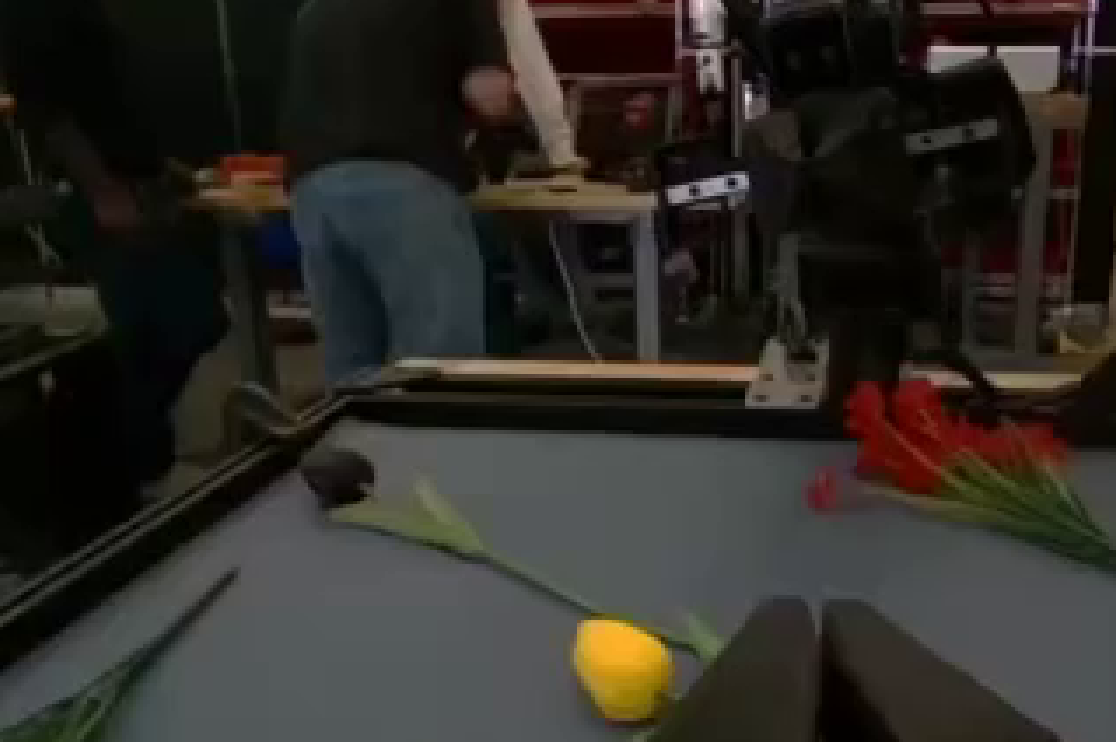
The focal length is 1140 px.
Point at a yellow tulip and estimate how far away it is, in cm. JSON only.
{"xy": [620, 656], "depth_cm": 43.4}
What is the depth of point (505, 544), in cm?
60.7
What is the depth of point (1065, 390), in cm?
77.3
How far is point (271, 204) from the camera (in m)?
2.894
